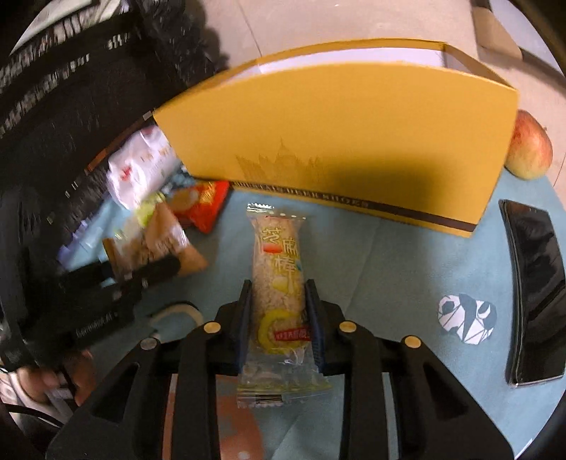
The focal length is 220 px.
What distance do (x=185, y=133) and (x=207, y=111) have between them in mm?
60

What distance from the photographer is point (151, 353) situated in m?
0.06

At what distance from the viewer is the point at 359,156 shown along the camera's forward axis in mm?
130

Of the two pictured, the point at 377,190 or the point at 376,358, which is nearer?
the point at 376,358

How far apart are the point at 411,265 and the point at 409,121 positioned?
0.10 meters

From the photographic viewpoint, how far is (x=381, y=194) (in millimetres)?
146

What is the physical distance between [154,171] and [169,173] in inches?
1.40

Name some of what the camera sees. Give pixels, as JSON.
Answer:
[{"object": "clear-wrapped sesame bar", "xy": [279, 283]}]

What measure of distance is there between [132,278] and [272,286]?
0.342 feet

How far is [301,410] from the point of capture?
0.10 m

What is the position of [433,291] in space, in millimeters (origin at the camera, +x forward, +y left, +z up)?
(119, -104, -41)

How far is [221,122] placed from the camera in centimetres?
16.8

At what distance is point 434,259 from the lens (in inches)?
5.15

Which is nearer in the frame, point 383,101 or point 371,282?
point 383,101

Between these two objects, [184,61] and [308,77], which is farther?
[184,61]

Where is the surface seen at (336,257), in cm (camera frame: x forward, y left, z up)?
(16.1, -4.2, -1.9)

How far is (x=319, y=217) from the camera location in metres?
0.19

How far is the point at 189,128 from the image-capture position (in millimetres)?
197
